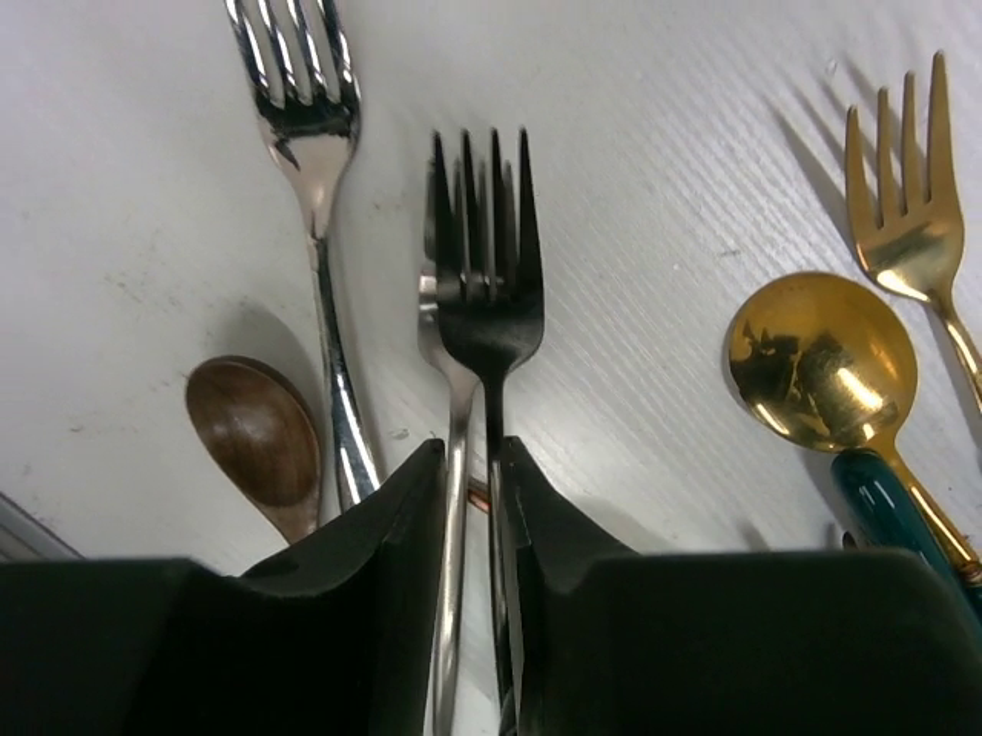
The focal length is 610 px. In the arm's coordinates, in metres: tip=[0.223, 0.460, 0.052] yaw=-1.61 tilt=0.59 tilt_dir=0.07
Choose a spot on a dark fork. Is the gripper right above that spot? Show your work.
Dark fork: pixel (488, 293)
Spot straight below the gripper: (480, 421)
Offset right in the picture ≈ 0.004 m
Offset up in the picture ≈ 0.037 m
Picture right, in the arm's axes = (cos(yaw), sin(yaw)) = (cos(-1.61), sin(-1.61)) = (-0.039, -0.999)
Picture up, in the arm's axes = (-sin(yaw), cos(yaw)) = (0.999, -0.039)
Move = offset right × picture right + offset up × picture up = 0.004 × (-0.039, -0.999) + 0.037 × (0.999, -0.039) = (0.037, -0.005) m
Goal = tip + move = (0.223, 0.460) + (0.037, -0.005) = (0.260, 0.455) m
Length of the move = √(0.037² + (-0.005)²) = 0.037 m
Lined up (within 0.02 m)? 0.037 ≥ 0.02, so no
